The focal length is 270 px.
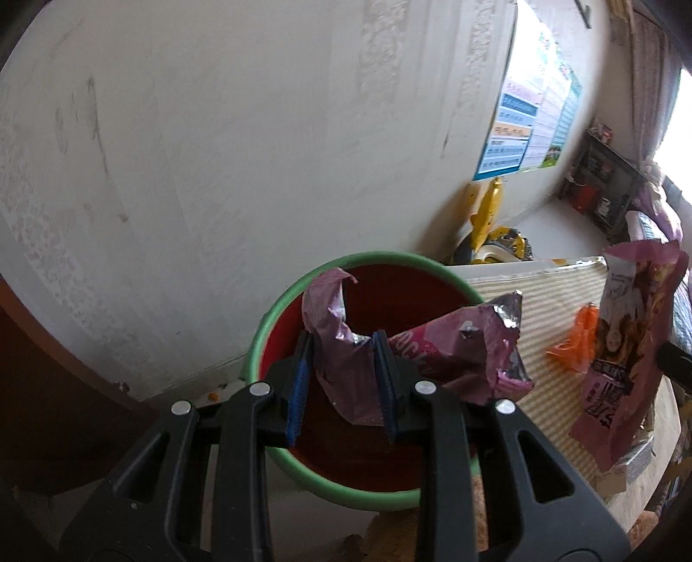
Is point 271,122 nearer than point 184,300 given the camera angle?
Yes

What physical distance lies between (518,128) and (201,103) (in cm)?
88.9

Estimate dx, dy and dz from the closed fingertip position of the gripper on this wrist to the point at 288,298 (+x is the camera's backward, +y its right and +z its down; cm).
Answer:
(-12.7, -5.5, -0.9)

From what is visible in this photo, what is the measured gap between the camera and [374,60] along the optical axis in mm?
290

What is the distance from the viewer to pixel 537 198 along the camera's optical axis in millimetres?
1342

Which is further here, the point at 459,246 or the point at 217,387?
the point at 459,246

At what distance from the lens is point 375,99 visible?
343 mm

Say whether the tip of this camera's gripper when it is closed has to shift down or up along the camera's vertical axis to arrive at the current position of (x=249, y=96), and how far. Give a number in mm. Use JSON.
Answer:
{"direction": "up", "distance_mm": 240}

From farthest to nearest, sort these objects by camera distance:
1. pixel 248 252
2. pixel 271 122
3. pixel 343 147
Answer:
pixel 248 252, pixel 343 147, pixel 271 122

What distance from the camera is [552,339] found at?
0.27 meters

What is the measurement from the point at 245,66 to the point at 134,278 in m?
0.32

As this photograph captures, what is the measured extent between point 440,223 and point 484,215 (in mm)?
135

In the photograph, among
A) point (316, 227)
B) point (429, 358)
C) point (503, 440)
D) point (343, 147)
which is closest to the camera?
point (503, 440)

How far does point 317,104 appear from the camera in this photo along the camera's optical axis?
0.30 meters

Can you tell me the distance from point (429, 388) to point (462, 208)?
795 mm

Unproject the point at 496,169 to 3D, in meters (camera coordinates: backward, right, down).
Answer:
(-0.733, 0.504, -0.339)

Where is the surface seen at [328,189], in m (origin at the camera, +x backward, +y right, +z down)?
(-0.423, -0.026, -0.135)

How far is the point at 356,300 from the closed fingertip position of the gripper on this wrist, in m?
0.18

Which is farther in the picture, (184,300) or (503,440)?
(184,300)

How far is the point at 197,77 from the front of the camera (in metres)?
0.20

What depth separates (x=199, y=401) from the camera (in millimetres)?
580

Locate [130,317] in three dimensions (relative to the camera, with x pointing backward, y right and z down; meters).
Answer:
(-0.336, -0.358, 0.076)

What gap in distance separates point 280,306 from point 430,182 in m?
0.48

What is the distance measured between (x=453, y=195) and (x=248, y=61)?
24.13 inches

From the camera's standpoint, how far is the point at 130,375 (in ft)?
1.32

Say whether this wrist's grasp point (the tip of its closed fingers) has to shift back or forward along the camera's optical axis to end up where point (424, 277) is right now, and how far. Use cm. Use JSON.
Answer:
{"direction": "forward", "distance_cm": 15.1}

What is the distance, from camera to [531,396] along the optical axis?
0.21 m
